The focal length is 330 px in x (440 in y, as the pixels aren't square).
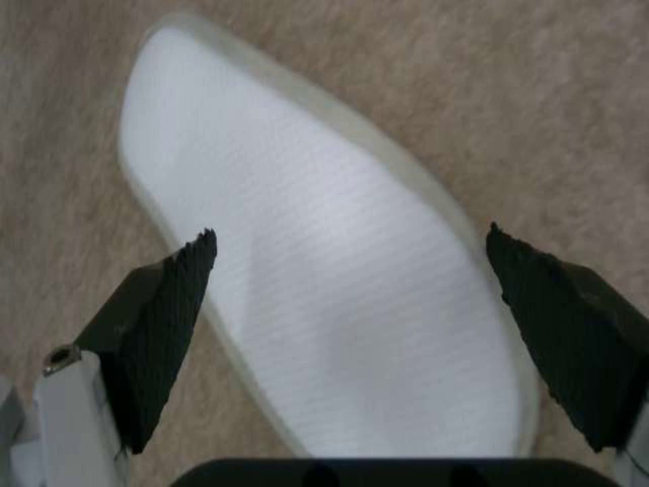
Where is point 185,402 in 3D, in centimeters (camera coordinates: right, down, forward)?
(-7.7, 6.7, 18.3)

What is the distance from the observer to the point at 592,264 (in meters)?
0.132

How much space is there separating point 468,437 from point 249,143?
0.154 meters

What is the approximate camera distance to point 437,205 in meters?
0.154

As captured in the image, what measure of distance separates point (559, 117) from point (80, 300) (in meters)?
0.284

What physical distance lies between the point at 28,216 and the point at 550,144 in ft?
1.096

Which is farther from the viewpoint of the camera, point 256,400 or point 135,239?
point 135,239

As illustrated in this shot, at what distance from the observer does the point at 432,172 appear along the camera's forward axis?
156 mm

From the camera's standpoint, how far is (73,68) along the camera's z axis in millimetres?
246

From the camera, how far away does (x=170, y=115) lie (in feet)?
0.672

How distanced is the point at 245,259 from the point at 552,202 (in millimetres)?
147

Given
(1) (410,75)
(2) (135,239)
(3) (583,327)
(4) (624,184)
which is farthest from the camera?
(2) (135,239)

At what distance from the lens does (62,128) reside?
0.242m

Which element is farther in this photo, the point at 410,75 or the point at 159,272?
the point at 410,75

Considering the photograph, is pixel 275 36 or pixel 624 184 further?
pixel 275 36

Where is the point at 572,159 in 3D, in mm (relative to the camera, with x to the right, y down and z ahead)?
(107, -27, 138)

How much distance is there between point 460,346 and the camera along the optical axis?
0.143 meters

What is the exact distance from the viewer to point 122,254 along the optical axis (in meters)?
0.211

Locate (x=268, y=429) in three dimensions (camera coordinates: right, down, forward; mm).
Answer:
(-28, 71, 167)

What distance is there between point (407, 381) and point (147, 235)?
0.168m

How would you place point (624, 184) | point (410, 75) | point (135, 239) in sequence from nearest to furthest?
1. point (624, 184)
2. point (410, 75)
3. point (135, 239)

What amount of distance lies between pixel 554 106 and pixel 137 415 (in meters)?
0.177

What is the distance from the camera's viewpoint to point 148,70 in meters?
0.218
